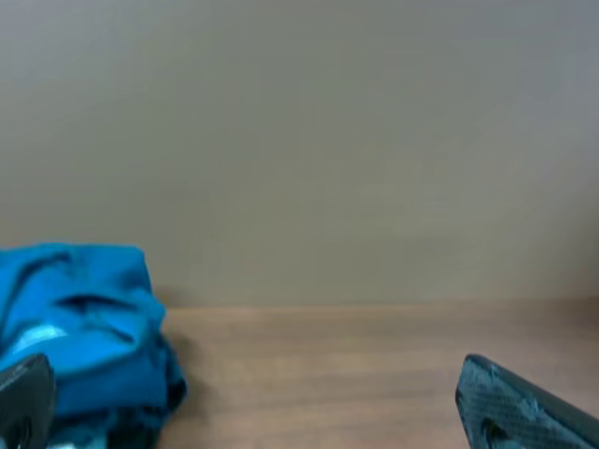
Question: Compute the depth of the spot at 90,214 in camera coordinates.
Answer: Around 58.3 cm.

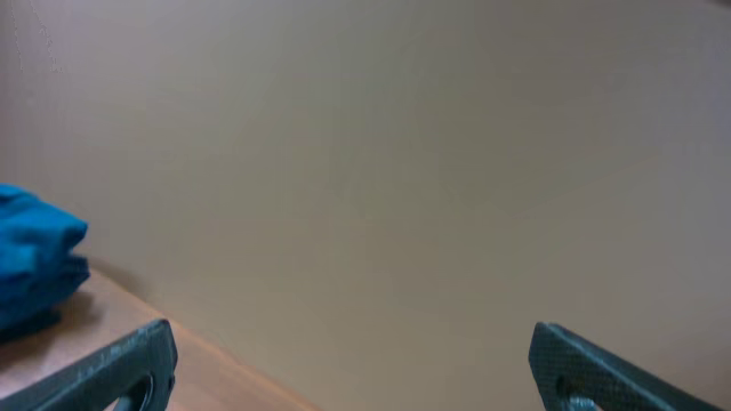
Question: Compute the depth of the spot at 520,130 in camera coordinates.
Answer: Around 46.5 cm.

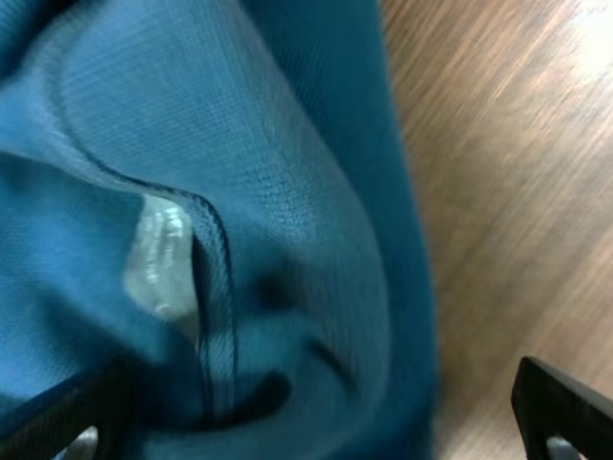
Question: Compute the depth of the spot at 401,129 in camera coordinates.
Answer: Around 12.3 cm.

